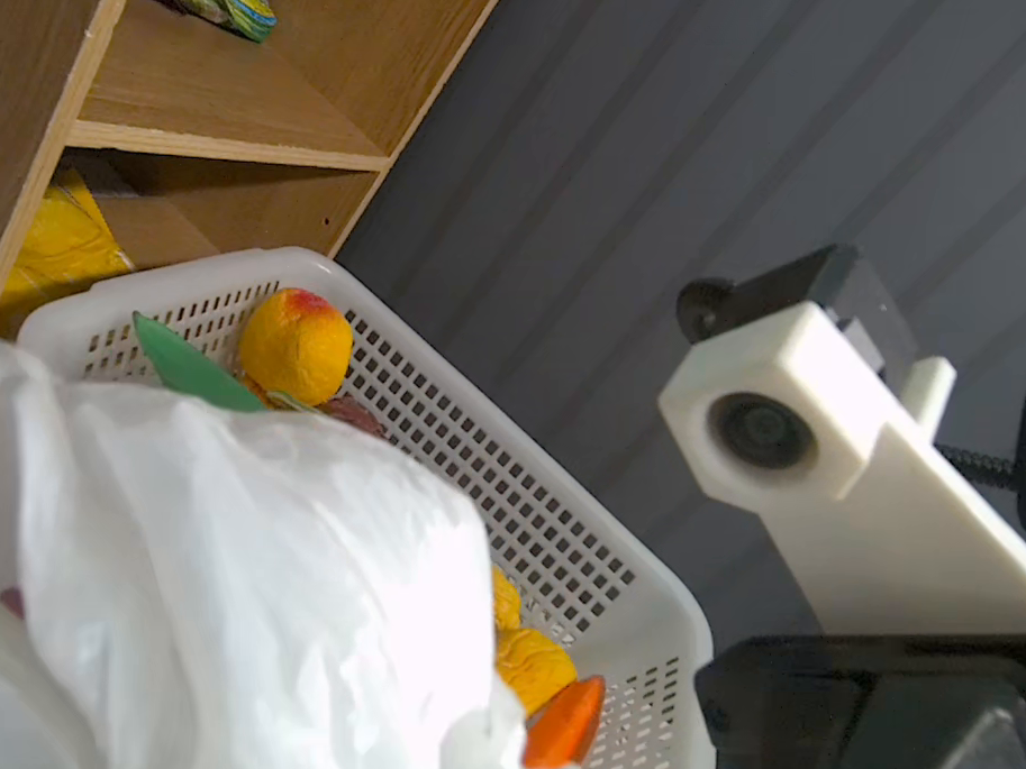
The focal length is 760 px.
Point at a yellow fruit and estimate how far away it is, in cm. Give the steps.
Position in the image: (291, 350)
Endpoints: (244, 327), (349, 362)
Size in the image = √((349 - 244)² + (362 - 327)²) = 111 px
Physical size ≈ 6.5 cm
Distance = focal length × physical size / size in the image = 760 × 6.5 / 111 = 44.5 cm
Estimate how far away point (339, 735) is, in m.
0.078
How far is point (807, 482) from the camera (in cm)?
14.4
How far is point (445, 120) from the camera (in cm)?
59.8
